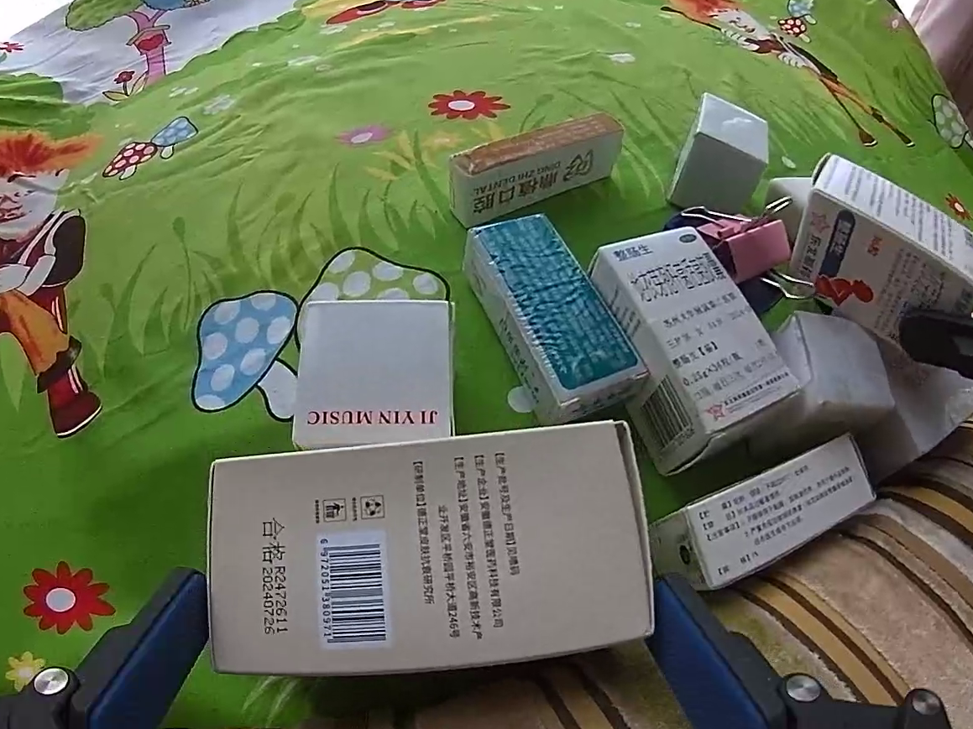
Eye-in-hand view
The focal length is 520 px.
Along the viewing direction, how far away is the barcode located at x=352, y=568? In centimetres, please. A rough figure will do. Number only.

10

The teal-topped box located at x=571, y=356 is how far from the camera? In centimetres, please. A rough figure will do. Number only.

14

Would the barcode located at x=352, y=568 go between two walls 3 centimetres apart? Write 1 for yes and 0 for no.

1

